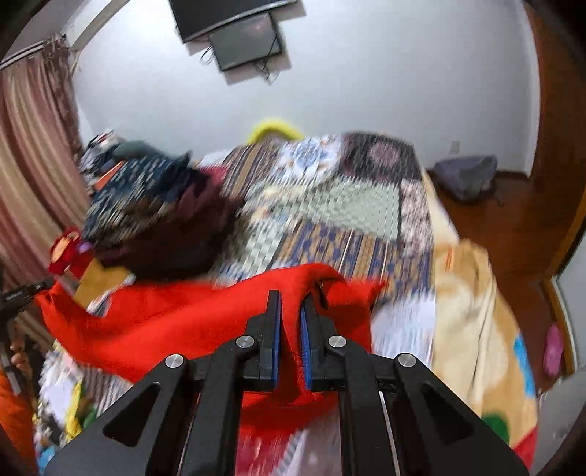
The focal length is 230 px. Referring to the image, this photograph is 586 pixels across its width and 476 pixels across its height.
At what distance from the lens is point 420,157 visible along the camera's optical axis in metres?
1.27

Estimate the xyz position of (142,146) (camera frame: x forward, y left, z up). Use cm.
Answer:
(128.8, 103.8, 69.7)

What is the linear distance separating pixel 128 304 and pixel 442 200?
1.54 m

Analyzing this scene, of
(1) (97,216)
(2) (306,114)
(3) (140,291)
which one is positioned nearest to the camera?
(1) (97,216)

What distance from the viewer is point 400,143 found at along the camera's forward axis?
60.4 centimetres

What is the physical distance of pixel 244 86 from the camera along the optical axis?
113.2cm

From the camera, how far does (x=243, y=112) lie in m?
1.26

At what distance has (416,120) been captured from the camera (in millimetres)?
1104

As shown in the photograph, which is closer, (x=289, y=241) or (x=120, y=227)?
(x=120, y=227)

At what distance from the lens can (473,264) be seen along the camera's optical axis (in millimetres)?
268

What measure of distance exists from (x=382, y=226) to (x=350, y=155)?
25.5 cm

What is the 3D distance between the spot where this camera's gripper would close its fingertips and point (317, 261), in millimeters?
256

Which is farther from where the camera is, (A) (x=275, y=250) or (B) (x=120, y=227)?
(A) (x=275, y=250)

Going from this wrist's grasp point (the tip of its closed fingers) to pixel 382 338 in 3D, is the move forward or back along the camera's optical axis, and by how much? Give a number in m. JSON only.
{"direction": "forward", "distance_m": 0.102}

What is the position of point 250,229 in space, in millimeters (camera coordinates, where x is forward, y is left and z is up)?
(445, 69, 25)

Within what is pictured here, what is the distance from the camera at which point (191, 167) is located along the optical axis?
358mm

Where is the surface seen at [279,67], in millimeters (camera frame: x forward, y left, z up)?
(1023, 34, 1019)

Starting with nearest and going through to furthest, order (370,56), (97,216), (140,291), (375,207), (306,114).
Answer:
(97,216) → (140,291) → (375,207) → (370,56) → (306,114)

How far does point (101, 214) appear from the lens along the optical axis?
279mm

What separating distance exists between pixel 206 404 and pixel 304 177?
22.87 inches

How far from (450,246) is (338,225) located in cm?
22.7

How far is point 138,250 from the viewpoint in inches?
12.84

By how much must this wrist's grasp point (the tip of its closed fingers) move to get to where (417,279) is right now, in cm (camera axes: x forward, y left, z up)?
(15.6, -19.1, -1.7)

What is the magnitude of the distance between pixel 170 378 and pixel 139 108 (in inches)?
75.14

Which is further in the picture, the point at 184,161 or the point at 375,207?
the point at 375,207

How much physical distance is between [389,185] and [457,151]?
1255 mm

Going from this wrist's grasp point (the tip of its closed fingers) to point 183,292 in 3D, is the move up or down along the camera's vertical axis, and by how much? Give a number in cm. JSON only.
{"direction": "down", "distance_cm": 5.2}
